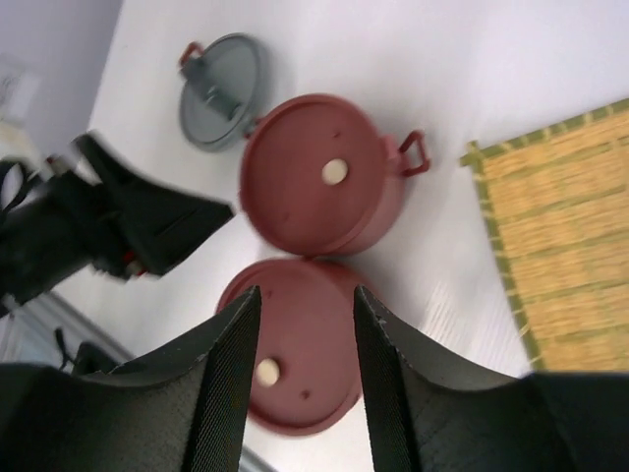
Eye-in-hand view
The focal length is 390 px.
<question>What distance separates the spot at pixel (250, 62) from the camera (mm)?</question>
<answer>425mm</answer>
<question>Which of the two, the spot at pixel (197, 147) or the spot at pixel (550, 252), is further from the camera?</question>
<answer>The spot at pixel (197, 147)</answer>
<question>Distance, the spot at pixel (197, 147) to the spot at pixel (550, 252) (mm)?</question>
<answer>381mm</answer>
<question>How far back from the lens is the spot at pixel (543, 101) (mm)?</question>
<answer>323mm</answer>
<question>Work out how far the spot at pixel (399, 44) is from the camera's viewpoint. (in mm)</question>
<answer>382mm</answer>
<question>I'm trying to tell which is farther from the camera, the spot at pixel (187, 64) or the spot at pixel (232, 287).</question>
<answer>The spot at pixel (187, 64)</answer>
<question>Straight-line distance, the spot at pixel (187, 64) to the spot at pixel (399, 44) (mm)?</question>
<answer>236mm</answer>
